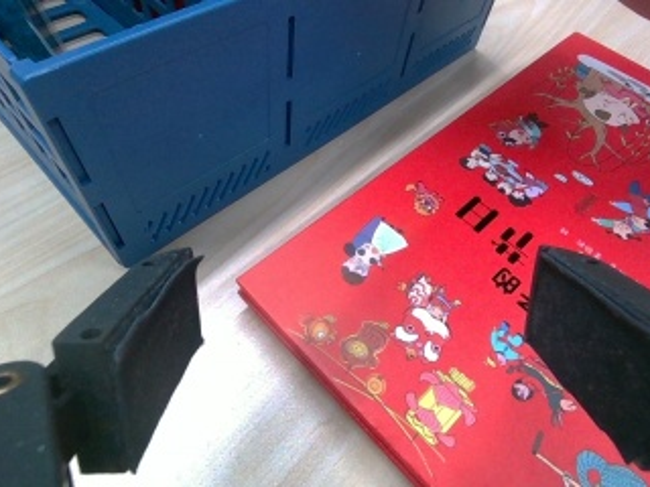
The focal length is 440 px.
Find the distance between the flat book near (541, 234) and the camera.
Approx. 0.175 m.
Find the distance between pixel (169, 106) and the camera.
Approx. 0.136 m.
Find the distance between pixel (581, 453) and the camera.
Approx. 0.132 m.
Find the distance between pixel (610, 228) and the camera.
Approx. 0.179 m.
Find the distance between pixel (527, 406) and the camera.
Approx. 0.138 m.
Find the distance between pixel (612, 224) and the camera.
Approx. 0.180 m.
